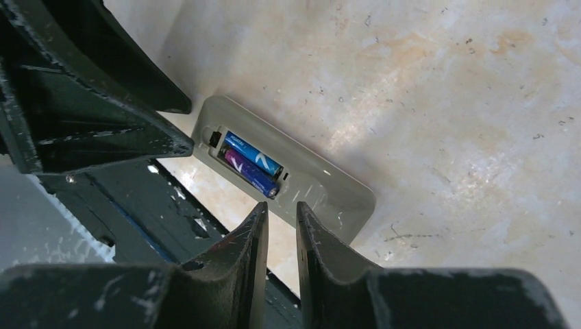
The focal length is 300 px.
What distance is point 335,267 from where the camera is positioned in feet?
0.238

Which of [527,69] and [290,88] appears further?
[290,88]

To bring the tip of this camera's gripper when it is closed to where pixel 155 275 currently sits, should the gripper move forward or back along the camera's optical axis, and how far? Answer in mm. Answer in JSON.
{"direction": "back", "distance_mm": 116}

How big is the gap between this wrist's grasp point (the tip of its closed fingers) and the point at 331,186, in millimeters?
42

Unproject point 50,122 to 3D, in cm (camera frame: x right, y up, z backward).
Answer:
(-12.0, 2.2, -14.6)

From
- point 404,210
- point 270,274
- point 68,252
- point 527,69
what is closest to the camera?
point 527,69

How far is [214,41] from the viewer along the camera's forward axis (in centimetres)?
20.6

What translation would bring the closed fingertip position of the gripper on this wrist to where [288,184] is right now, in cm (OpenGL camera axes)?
(0.3, 0.9, -3.7)

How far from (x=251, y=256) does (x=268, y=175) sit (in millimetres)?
108

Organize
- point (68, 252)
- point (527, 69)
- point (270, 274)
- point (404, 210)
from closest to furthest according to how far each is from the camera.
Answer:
point (527, 69), point (404, 210), point (270, 274), point (68, 252)

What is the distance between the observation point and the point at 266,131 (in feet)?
0.618

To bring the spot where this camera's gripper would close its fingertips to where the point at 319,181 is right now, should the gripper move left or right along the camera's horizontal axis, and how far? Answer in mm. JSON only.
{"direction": "right", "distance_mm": 21}

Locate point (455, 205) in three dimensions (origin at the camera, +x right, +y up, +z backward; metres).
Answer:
(0.096, -0.023, -0.172)

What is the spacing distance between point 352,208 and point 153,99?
0.504 ft

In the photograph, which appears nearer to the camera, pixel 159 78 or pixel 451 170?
pixel 451 170

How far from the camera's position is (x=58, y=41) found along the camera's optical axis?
4.71 inches

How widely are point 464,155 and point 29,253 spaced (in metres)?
0.447

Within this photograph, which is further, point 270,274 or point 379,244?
point 270,274

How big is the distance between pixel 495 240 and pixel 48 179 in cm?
38.6

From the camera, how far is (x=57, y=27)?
0.396 ft

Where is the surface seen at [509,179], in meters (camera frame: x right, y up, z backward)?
(0.119, -0.007, -0.160)

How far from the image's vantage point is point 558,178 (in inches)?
5.97

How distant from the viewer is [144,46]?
22.9cm

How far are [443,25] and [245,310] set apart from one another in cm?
16.8

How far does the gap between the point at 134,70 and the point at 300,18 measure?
0.110m

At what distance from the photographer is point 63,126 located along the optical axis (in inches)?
5.89

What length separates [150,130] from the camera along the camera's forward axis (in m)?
0.169
